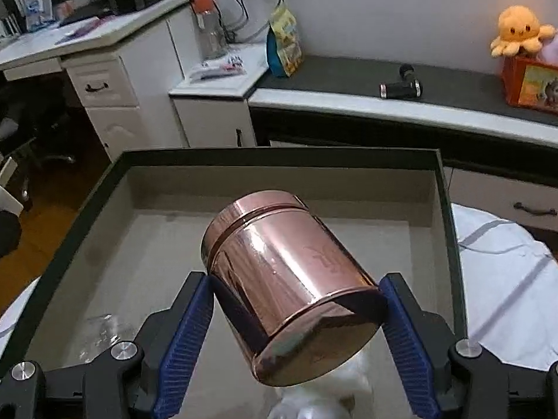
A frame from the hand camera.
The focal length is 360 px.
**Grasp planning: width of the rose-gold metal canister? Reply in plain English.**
Approximately 4.0 centimetres.

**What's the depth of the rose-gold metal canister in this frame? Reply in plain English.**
It's about 9.1 centimetres away.

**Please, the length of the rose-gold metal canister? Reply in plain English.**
That's around 6.3 centimetres.

